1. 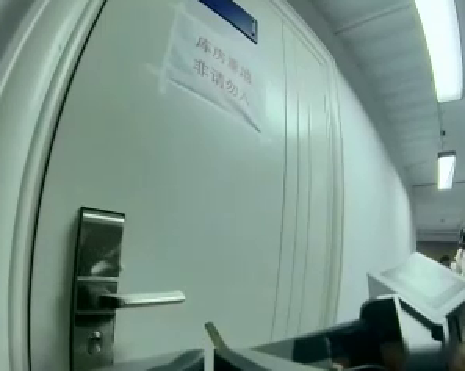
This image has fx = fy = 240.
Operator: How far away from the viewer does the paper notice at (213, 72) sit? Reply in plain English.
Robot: The distance between the lens and the paper notice at (213, 72) is 21.1 inches.
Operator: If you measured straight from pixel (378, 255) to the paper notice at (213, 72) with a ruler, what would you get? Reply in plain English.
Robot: A string stretched from pixel (378, 255) to the paper notice at (213, 72) would measure 61.2 inches.
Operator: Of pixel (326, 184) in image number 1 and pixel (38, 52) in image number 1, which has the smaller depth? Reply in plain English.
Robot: Between pixel (326, 184) in image number 1 and pixel (38, 52) in image number 1, the one that comes first in depth is pixel (38, 52) in image number 1.
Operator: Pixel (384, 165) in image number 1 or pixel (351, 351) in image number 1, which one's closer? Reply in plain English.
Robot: Of pixel (384, 165) in image number 1 and pixel (351, 351) in image number 1, the one nearer the lens is pixel (351, 351) in image number 1.
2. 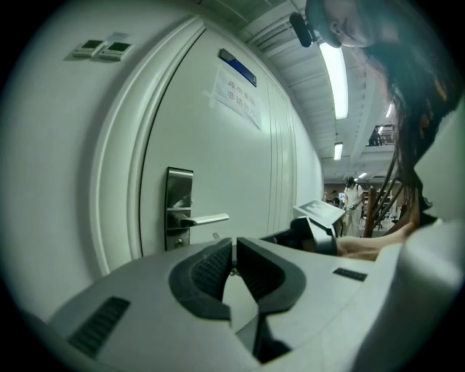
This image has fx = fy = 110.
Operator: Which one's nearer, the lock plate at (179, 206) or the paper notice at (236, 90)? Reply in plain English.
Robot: Looking at the lock plate at (179, 206) and the paper notice at (236, 90), what sits nearer the lens is the lock plate.
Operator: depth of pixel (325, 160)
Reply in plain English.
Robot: The distance between the lens and pixel (325, 160) is 121.2 inches.
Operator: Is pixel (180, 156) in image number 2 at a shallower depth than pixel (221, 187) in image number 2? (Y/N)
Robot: Y.
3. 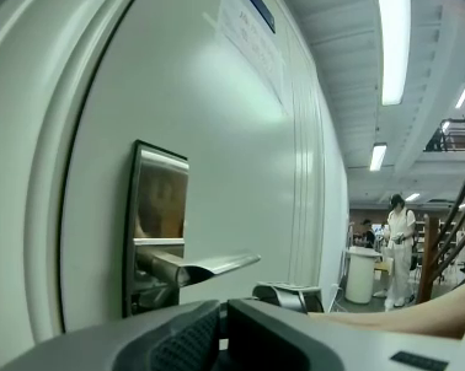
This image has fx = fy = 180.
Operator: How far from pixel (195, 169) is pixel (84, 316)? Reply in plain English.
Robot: The 3D distance between pixel (84, 316) and pixel (195, 169) comes to 7.9 inches.
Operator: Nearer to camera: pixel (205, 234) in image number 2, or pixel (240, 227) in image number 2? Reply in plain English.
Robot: Checking pixel (205, 234) in image number 2 against pixel (240, 227) in image number 2, the one with less depth is pixel (205, 234) in image number 2.
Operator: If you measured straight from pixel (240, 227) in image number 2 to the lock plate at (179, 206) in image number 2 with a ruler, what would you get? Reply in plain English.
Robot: The real-world distance between pixel (240, 227) in image number 2 and the lock plate at (179, 206) in image number 2 is approximately 10.2 inches.
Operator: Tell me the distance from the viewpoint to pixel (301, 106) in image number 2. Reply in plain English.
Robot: Pixel (301, 106) in image number 2 is at a depth of 53.5 inches.
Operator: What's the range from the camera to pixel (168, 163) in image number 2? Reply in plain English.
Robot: The z-distance from the camera to pixel (168, 163) in image number 2 is 9.6 inches.
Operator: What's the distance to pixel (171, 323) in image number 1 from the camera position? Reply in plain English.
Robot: Pixel (171, 323) in image number 1 appears at a camera distance of 14.1 inches.
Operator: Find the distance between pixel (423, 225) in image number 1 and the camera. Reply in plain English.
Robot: Pixel (423, 225) in image number 1 is at a depth of 138.6 inches.
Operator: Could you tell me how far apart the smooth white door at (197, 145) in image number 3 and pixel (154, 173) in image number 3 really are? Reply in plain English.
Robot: The distance separating the smooth white door at (197, 145) in image number 3 and pixel (154, 173) in image number 3 is roughly 3.3 inches.
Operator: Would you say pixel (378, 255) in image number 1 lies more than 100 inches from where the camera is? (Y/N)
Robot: N.
